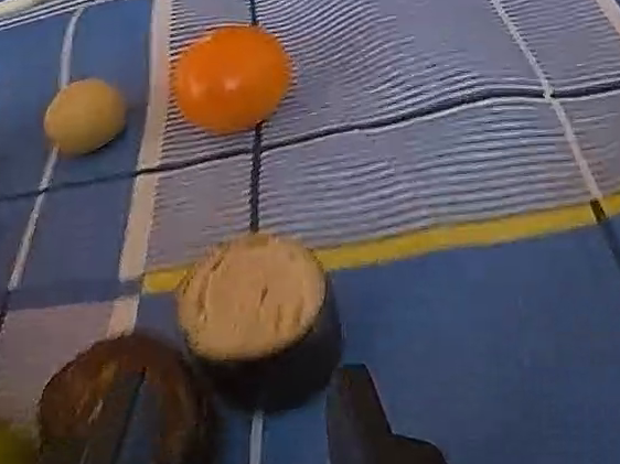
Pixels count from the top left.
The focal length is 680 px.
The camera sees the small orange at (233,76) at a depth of 20.8 centimetres.
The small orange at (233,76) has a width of 3.8 centimetres.
